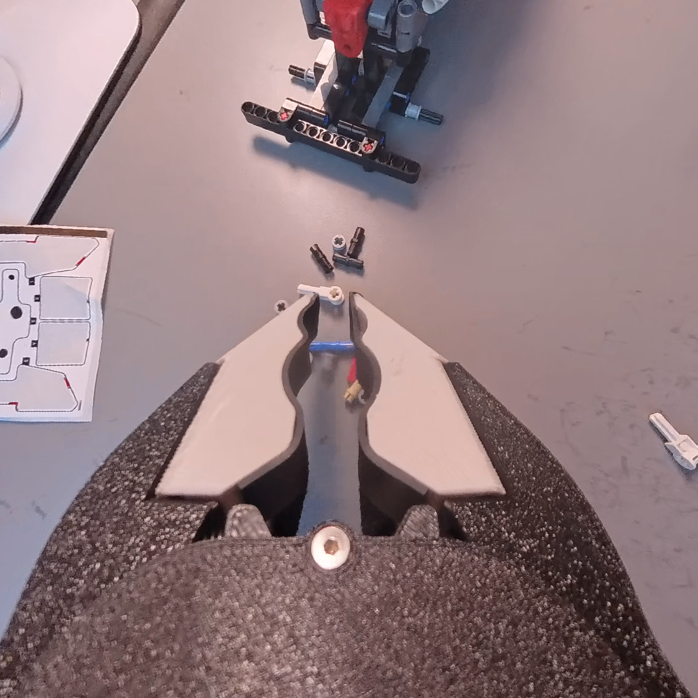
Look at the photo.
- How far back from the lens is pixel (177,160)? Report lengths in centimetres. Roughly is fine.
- Looks like 19 centimetres.
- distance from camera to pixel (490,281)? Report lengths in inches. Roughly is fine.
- Depth: 7 inches.
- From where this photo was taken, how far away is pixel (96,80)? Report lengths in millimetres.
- 198 millimetres.
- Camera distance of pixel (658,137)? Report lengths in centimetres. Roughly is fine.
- Its depth is about 17 centimetres.
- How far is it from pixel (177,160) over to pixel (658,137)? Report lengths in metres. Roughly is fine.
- ~0.26 metres
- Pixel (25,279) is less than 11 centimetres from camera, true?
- No
